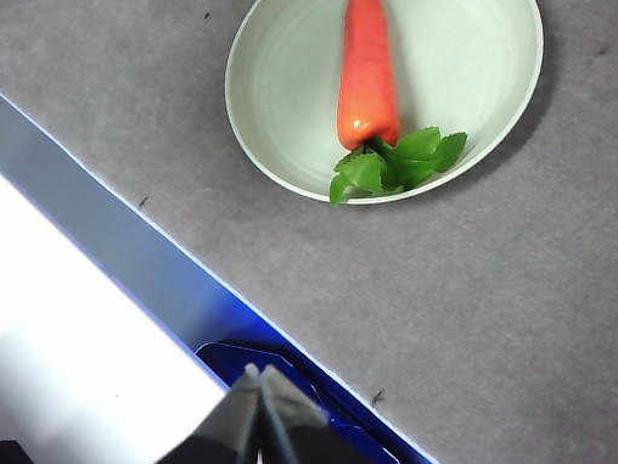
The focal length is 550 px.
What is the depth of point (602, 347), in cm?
29.6
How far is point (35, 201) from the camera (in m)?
0.44
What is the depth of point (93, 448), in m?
0.38
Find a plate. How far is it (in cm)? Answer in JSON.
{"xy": [466, 43], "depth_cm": 35.6}
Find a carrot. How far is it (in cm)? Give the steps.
Pixel: (366, 96)
Edges: (343, 68), (392, 68)
Span in pixels = 392 - 343 = 49 px
Real span ≈ 3.0 cm
Distance = focal length · real span / span in pixels = 550 · 3.0 / 49 = 33.7 cm
